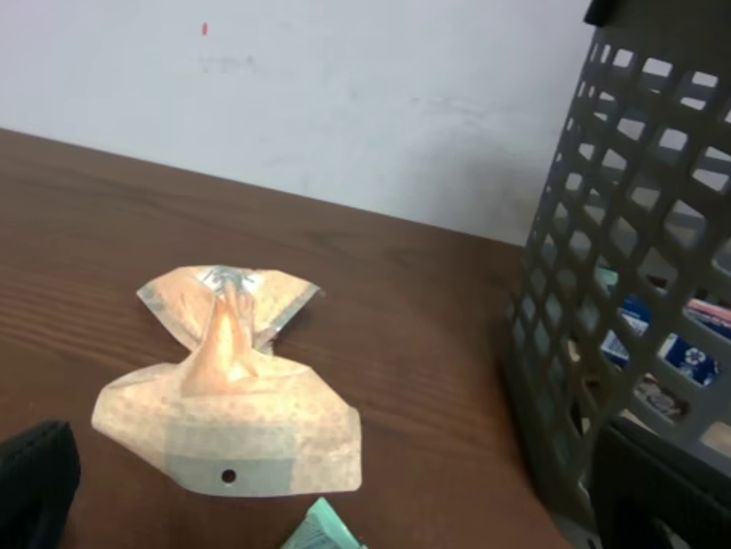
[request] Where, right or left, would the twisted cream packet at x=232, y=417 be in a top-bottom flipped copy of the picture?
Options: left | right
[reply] left
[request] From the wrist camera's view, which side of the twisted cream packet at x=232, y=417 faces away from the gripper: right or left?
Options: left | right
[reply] left
